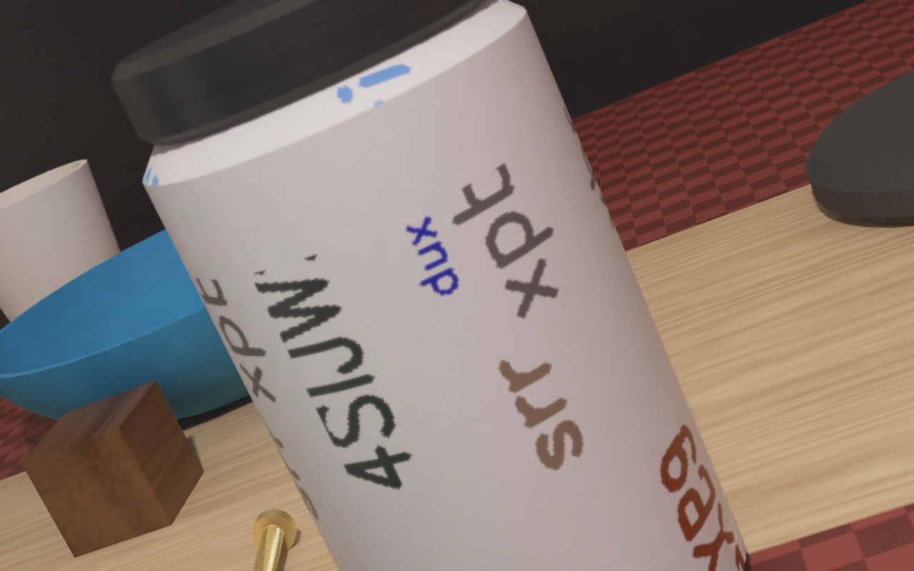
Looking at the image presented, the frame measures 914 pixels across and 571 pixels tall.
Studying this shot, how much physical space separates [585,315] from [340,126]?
2.11 inches

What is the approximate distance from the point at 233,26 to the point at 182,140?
24 mm

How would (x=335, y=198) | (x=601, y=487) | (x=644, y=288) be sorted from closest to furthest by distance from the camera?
(x=335, y=198) < (x=601, y=487) < (x=644, y=288)

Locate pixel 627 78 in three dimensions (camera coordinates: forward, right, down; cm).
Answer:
(84.9, 9.9, -12.0)

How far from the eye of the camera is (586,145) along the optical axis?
66.7cm

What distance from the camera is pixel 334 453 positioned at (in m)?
0.249

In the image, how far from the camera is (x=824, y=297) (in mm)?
394

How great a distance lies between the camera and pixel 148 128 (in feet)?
0.796

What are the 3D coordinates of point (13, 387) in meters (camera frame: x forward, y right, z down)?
(0.497, -0.151, 0.035)

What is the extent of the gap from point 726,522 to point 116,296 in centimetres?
39.7

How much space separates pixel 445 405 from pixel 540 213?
35 millimetres

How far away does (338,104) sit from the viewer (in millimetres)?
227

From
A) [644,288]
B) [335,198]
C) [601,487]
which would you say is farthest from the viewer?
[644,288]

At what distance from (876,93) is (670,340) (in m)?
0.133

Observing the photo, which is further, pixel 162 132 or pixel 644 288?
pixel 644 288

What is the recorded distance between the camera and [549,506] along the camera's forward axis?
0.246 meters

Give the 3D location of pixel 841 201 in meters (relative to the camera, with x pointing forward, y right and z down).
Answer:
(0.429, 0.113, -0.025)

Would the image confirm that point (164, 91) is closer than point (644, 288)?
Yes

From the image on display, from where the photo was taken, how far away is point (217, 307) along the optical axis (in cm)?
25.1

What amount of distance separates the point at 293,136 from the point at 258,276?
0.025m

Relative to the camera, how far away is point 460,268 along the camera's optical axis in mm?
234

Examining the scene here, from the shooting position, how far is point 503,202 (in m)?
0.236
